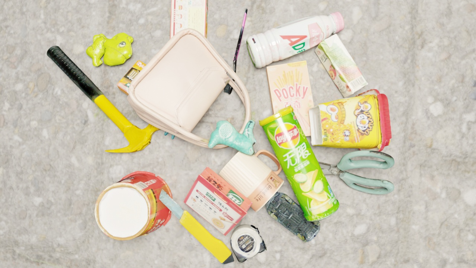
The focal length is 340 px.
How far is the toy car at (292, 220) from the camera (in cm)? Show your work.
Edges: (270, 199), (315, 235)
Real size across the line of sight ≈ 11.9 cm
Size in pixels = √((315 − 270)² + (235 − 199)²) = 58 px
Distance from the camera = focal length × real size / size in pixels = 340 × 11.9 / 58 = 69.8 cm
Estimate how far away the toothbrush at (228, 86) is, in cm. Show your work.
Edges: (247, 10), (225, 92)
Real size across the line of sight ≈ 18.3 cm
Size in pixels = √((247 − 225)² + (92 − 10)²) = 85 px
Distance from the camera = focal length × real size / size in pixels = 340 × 18.3 / 85 = 73.2 cm
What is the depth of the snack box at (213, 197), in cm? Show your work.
Edges: (194, 181), (241, 219)
Real size across the line of sight ≈ 11.8 cm
Size in pixels = √((241 − 194)² + (219 − 181)²) = 60 px
Distance from the camera = focal length × real size / size in pixels = 340 × 11.8 / 60 = 66.9 cm
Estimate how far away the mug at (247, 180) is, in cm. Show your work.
Edges: (235, 154), (275, 193)
Real size across the line of sight ≈ 11.3 cm
Size in pixels = √((275 − 235)² + (193 − 154)²) = 56 px
Distance from the camera = focal length × real size / size in pixels = 340 × 11.3 / 56 = 68.6 cm
